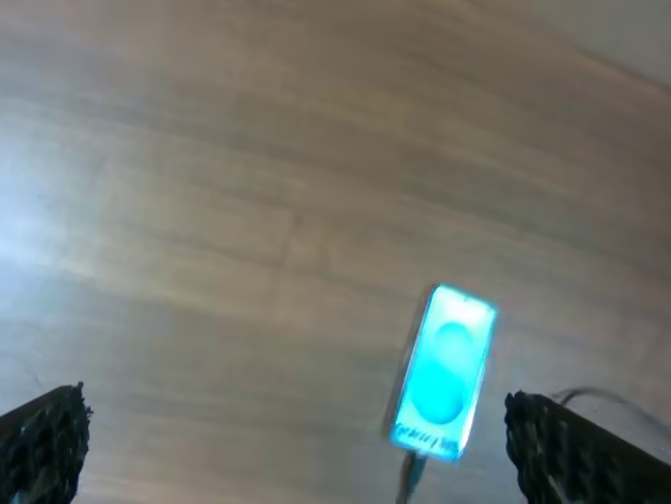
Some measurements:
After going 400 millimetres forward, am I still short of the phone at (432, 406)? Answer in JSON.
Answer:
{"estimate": false}
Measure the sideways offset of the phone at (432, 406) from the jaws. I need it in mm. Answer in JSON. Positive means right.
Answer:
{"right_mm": 113}
